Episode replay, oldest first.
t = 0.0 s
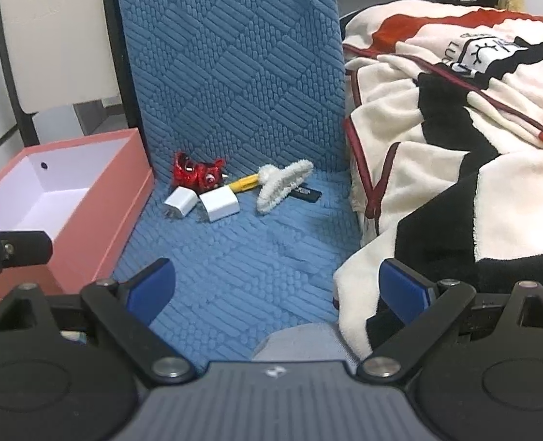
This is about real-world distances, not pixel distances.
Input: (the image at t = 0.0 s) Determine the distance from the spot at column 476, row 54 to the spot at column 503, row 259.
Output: 0.343 m
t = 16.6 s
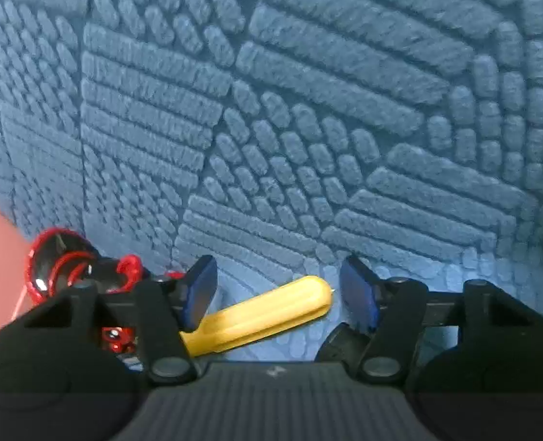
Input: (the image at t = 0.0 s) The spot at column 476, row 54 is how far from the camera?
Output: 0.395 m
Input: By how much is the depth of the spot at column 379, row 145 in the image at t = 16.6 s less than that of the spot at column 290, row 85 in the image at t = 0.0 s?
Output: 0.407 m
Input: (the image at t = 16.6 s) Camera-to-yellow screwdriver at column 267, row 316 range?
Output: 0.132 m
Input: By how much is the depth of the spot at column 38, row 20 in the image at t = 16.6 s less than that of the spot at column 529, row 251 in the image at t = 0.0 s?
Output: 0.080 m
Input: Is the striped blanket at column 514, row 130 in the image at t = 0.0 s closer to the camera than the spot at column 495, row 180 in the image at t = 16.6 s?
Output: No
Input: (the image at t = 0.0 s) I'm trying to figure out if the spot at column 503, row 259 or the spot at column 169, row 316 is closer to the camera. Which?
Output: The spot at column 503, row 259
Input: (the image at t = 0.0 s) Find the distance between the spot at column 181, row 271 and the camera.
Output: 0.478 m
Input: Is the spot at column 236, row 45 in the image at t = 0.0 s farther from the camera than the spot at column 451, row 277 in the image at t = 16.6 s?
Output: Yes
